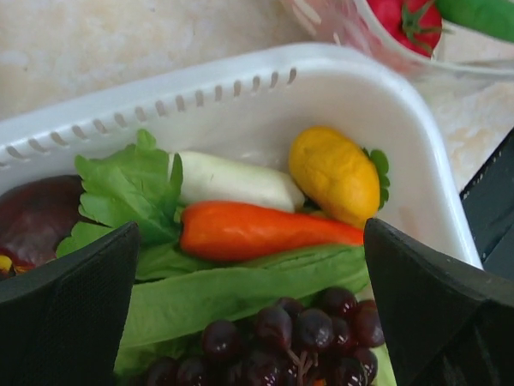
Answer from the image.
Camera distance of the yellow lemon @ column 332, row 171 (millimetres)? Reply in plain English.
Somewhere near 274 millimeters.
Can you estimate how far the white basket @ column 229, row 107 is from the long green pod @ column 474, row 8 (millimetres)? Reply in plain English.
That's roughly 186 millimeters.
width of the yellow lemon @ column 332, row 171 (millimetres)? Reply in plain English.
Best guess: 54 millimeters.
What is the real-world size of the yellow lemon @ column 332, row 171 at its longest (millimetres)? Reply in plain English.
84 millimeters or so.
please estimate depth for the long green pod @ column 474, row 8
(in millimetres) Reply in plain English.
Its depth is about 256 millimeters.
